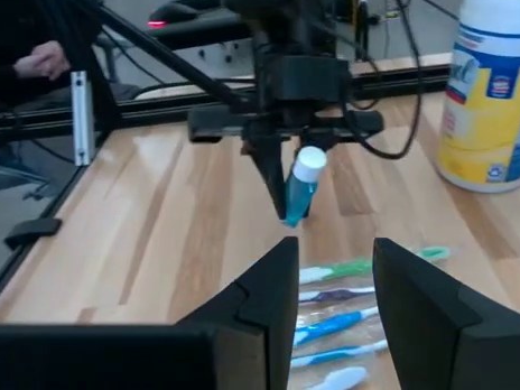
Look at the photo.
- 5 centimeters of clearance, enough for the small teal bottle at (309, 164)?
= yes
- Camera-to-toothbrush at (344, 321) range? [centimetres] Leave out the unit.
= 30.9
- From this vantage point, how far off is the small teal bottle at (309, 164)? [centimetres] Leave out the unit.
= 28.6
